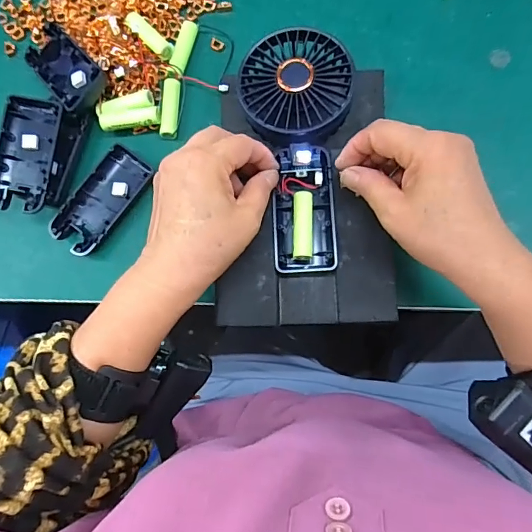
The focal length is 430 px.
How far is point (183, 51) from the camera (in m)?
0.37
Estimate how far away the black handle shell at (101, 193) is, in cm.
35.8
